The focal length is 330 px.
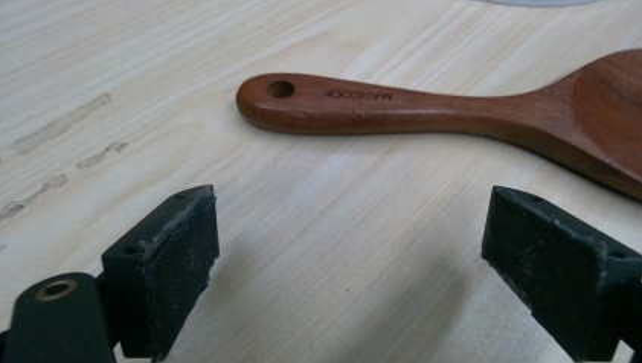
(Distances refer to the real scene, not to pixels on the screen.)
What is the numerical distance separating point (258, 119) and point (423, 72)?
7.7 centimetres

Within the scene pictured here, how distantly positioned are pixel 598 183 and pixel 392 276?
0.291 feet

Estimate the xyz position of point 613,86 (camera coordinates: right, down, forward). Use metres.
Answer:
(0.119, -0.039, 0.133)

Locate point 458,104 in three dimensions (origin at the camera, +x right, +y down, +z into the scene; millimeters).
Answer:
(53, -30, 128)

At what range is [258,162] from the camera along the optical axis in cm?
12.6

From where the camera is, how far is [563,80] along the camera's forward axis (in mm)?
138

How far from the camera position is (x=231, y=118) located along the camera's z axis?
0.135 metres

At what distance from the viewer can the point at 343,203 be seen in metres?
0.119

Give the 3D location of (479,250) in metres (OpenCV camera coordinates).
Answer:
(0.054, 0.024, 0.112)

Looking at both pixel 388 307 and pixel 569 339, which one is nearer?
pixel 569 339

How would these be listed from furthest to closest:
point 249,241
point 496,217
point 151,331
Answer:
1. point 249,241
2. point 496,217
3. point 151,331

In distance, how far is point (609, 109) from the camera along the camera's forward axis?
12.8cm

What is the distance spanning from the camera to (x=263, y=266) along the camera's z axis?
0.356ft

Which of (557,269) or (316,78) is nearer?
(557,269)

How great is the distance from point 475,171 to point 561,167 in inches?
1.37

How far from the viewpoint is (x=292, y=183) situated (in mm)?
122

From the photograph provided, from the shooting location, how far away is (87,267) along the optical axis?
0.107 m

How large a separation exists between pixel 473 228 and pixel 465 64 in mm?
79

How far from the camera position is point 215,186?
4.78 inches

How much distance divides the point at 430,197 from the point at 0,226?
15.1 cm

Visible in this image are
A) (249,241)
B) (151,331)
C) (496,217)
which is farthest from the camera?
(249,241)

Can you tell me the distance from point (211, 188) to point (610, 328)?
93 mm
